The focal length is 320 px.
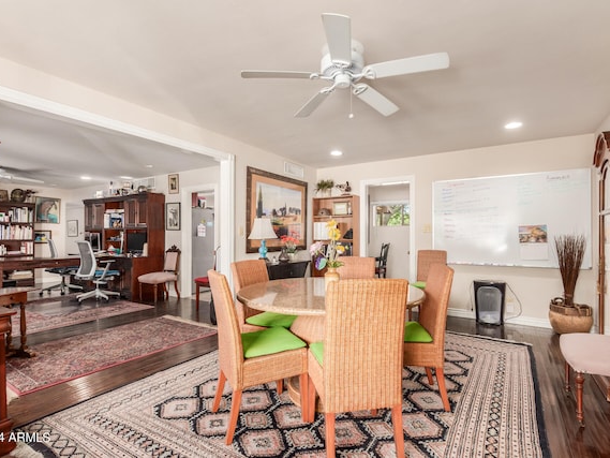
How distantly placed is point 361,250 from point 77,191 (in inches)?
296

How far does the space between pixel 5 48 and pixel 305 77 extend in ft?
6.68

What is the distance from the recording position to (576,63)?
2.18 meters

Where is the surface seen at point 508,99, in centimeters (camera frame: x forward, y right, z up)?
(276, 181, 115)

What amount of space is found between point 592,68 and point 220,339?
10.5 ft

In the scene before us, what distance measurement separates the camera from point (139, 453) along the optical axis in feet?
5.74

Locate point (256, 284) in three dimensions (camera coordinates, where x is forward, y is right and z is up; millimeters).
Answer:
(2666, -395, -462)

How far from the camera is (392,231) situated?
675 cm

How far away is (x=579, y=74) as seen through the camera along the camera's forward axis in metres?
2.33

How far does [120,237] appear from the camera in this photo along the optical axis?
683 cm

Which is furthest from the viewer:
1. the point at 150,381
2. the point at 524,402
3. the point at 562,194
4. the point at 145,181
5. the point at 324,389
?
the point at 145,181

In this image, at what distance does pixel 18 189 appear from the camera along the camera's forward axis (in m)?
7.39

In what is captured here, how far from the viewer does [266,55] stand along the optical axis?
2171 mm

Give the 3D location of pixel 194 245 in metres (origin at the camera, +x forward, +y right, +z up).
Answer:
(6.15, -2.08, -0.30)

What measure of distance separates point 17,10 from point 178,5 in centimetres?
90

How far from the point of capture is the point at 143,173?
6345 millimetres

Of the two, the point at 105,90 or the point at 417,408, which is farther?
the point at 105,90

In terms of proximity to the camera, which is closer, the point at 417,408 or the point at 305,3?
the point at 305,3

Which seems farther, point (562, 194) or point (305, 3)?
point (562, 194)

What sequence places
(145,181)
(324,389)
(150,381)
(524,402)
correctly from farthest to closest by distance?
(145,181), (150,381), (524,402), (324,389)

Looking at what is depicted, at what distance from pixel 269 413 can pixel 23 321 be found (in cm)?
280

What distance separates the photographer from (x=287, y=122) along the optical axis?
345 centimetres

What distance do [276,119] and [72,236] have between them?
307 inches
